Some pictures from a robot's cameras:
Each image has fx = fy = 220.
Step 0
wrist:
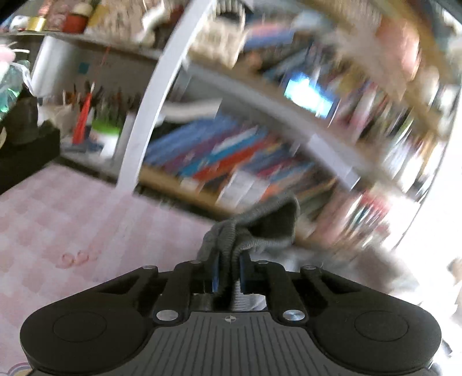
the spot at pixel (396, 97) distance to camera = 448 millimeters
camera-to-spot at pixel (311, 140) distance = 412 millimeters
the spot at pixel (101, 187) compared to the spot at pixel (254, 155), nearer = The spot at pixel (101, 187)
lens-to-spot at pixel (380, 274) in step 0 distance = 490 millimeters
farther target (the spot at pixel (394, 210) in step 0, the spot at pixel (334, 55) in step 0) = The spot at pixel (394, 210) in step 0
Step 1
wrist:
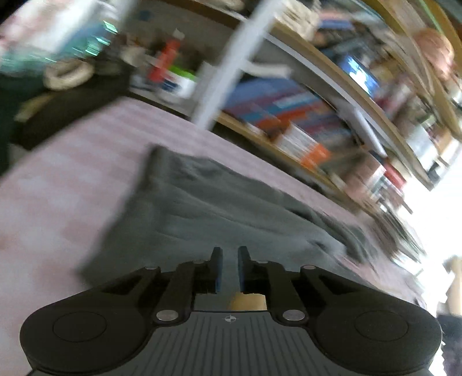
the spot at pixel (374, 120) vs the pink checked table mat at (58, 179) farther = The spot at pixel (374, 120)
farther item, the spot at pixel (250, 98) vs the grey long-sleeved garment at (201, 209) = The spot at pixel (250, 98)
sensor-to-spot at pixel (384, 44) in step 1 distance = 396 millimeters
